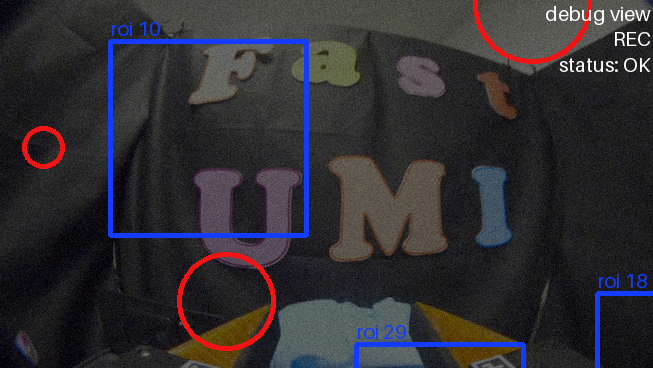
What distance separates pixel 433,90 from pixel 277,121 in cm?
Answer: The estimated distance from pixel 277,121 to pixel 433,90 is 53.0 centimetres.
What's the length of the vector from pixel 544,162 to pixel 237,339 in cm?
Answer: A straight line from pixel 544,162 to pixel 237,339 would be 112.8 centimetres long.
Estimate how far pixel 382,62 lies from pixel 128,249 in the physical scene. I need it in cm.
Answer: The distance separating pixel 128,249 and pixel 382,62 is roughly 107.1 centimetres.
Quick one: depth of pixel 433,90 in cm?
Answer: The depth at pixel 433,90 is 79.5 centimetres.
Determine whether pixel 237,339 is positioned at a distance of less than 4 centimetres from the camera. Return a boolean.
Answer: false
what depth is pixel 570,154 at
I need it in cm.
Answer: The distance from the camera to pixel 570,154 is 70.7 centimetres.
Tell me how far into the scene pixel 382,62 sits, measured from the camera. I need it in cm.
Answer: The z-distance from the camera to pixel 382,62 is 80.0 centimetres.
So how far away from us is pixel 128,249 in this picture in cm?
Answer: From where the picture was taken, pixel 128,249 is about 61.2 centimetres away.
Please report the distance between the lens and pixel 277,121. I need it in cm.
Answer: Pixel 277,121 has a depth from the camera of 71.8 centimetres.
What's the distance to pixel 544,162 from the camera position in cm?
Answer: The photo places pixel 544,162 at a depth of 76.7 centimetres.
